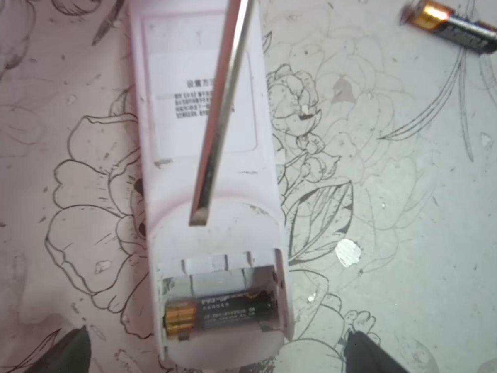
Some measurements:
Is the loose battery higher or lower than the gripper's aim point in the wrist camera, and by what distance in centimeters?
up: 9.2 centimetres

How much should the hand move in the plane at right angles to the fingers to point right at the white remote in centimeters?
left: 1.6 centimetres, then up: 5.8 centimetres

Left or right of the gripper: the loose battery?
right

